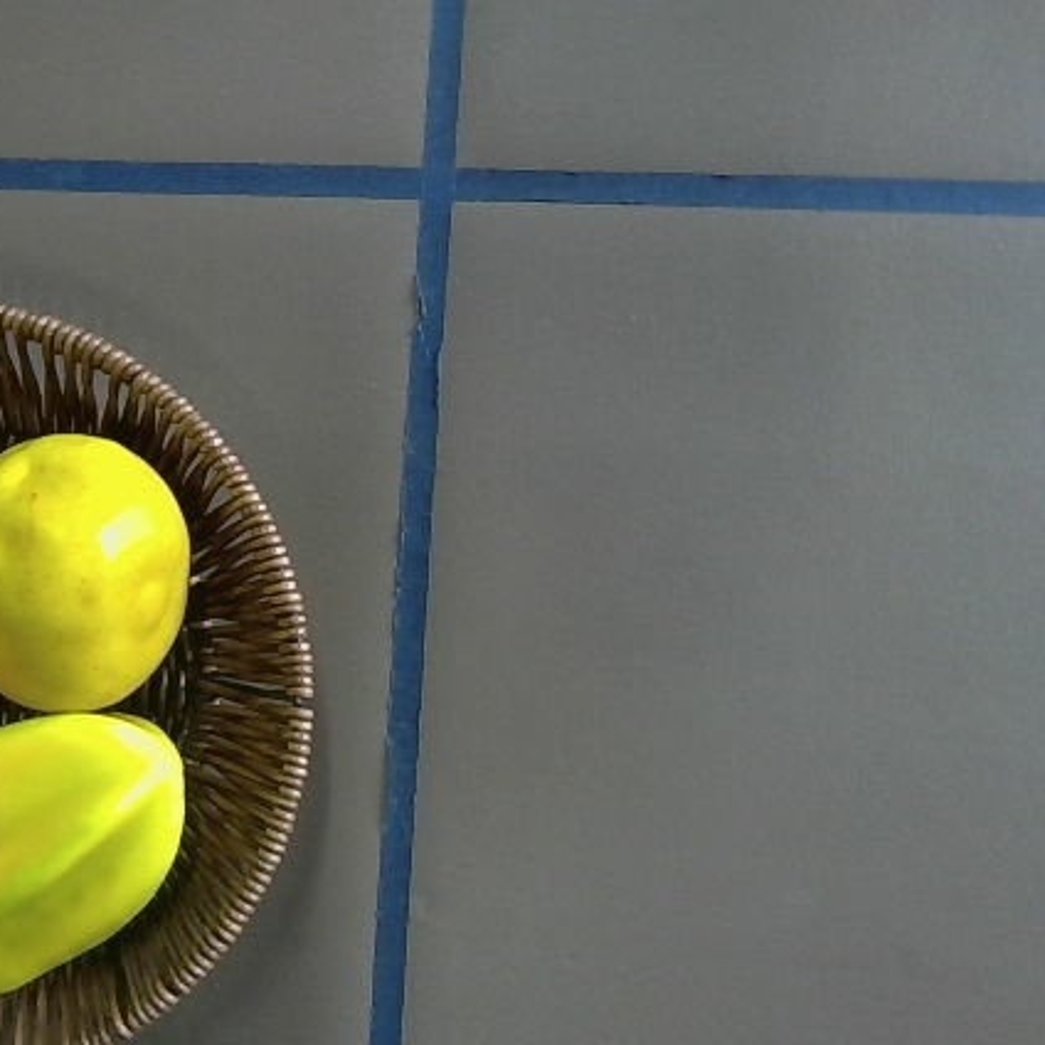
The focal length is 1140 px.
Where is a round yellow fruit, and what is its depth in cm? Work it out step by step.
Location: (62, 568)
Opposite edges: (8, 448), (130, 693)
Size in the image = √((130 − 8)² + (693 − 448)²) = 274 px
Real size ≈ 7.4 cm
Distance from the camera = focal length × real size ÷ size in the image = 1140 × 7.4 ÷ 274 = 30.8 cm
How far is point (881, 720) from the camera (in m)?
0.351
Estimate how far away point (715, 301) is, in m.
0.353
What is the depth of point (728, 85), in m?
0.350
